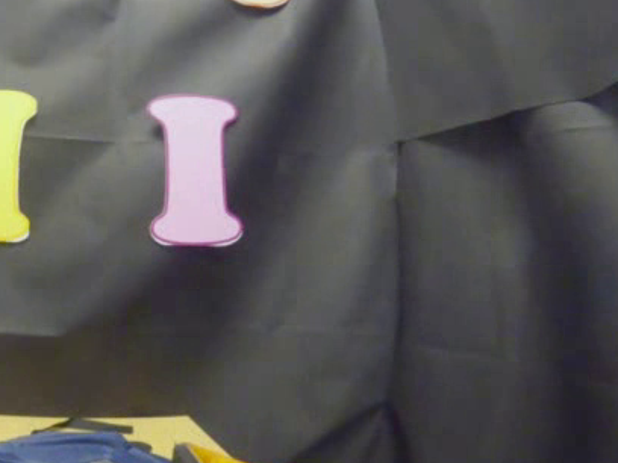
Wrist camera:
Q1. Check whether the distance from the camera to pixel 408,96 exceeds 66 centimetres.
Options: Yes | No
A1. Yes

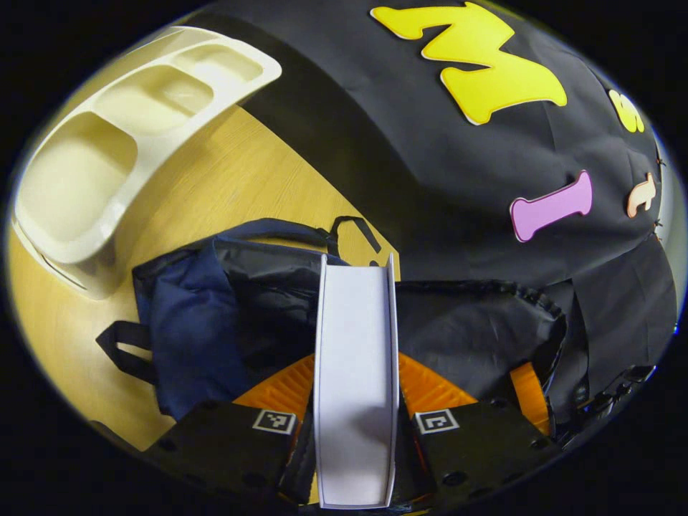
Q2. Check whether the distance from the camera to the dark blue schoolbag at 198,315 exceeds 30 centimetres.
Options: No | Yes
A2. No

